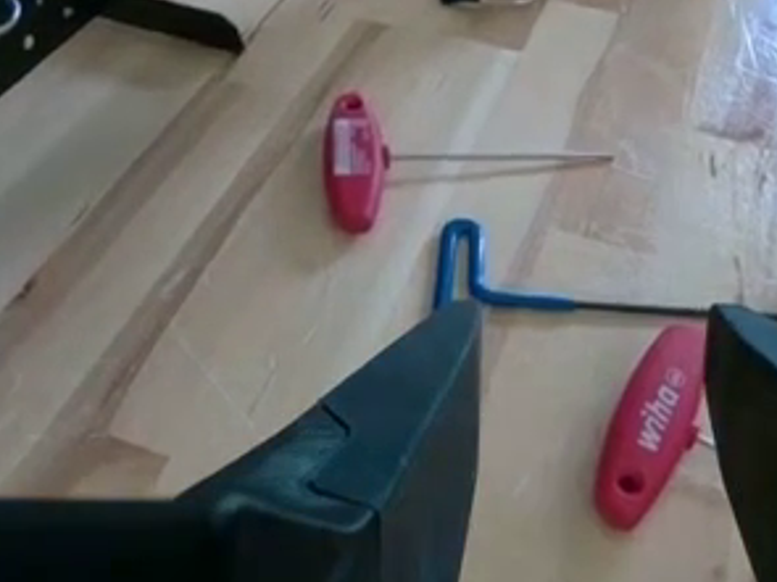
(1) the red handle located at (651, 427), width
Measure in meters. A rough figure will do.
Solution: 0.03
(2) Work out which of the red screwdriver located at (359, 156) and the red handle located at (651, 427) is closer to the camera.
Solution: red handle
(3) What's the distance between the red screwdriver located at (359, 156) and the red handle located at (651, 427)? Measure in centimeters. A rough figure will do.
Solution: 16
